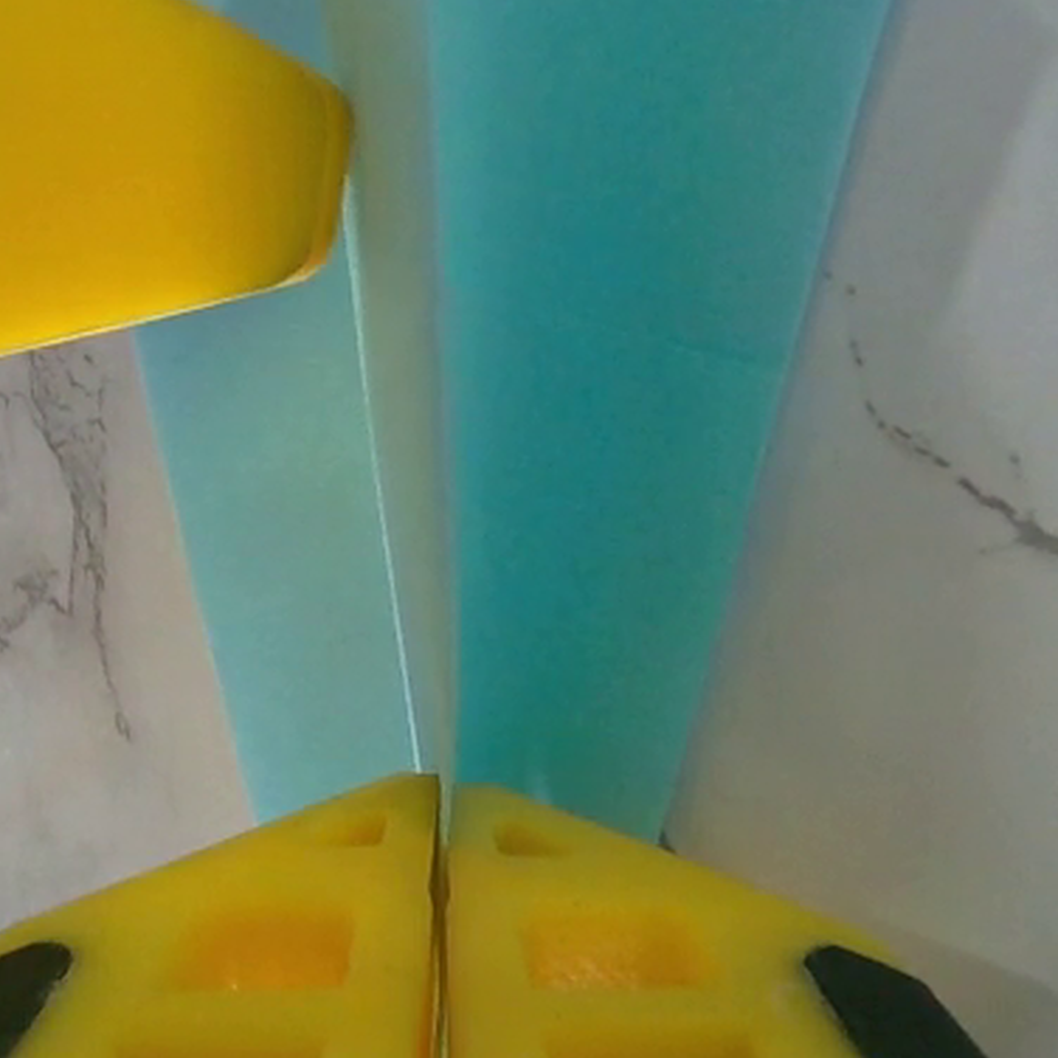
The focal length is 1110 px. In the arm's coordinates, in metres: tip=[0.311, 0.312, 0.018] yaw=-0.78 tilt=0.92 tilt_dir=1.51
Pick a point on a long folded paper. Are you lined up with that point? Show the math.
Long folded paper: at (634, 288)
Where the gripper would land if lowered straight down: (501, 825)
Offset right in the picture ~ 0.019 m
Offset up in the picture ~ 0.044 m
Picture right, in the arm's axes = (cos(yaw), sin(yaw)) = (cos(-0.78), sin(-0.78)) = (0.711, -0.703)
Picture up, in the arm's axes = (-sin(yaw), cos(yaw)) = (0.703, 0.711)
Move = offset right * picture right + offset up * picture up = 0.019 * (0.711, -0.703) + 0.044 * (0.703, 0.711) = (0.044, 0.018) m
Goal = tip + move = (0.311, 0.312) + (0.044, 0.018) = (0.355, 0.330) m
Length of the move = sqrt(0.044**2 + 0.018**2) = 0.048 m
Lined up (within 0.02 m)? 0.048 >= 0.02, so no
